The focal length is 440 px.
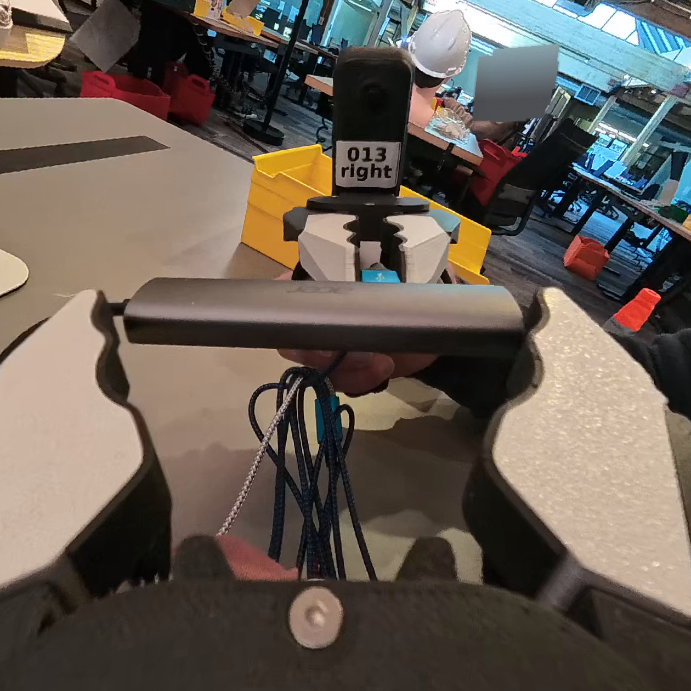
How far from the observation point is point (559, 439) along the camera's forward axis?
0.256 ft

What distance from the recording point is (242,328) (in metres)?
0.120

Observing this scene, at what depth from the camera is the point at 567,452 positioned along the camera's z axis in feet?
0.249

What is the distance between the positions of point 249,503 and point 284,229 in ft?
0.532

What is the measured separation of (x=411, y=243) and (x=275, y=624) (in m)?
0.148

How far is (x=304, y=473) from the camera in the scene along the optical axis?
211mm

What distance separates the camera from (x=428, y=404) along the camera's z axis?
421 mm

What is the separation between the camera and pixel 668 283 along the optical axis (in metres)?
4.156

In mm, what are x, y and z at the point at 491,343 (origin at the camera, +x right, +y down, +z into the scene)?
(37, -1, 117)

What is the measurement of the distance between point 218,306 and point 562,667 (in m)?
0.102

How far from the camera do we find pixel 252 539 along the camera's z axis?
0.252m

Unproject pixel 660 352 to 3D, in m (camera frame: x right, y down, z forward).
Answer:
(0.273, 0.003, 0.405)

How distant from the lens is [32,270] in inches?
13.25

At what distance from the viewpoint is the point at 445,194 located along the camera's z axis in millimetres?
2481

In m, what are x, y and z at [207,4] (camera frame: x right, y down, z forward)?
(-0.917, -2.258, 2.686)
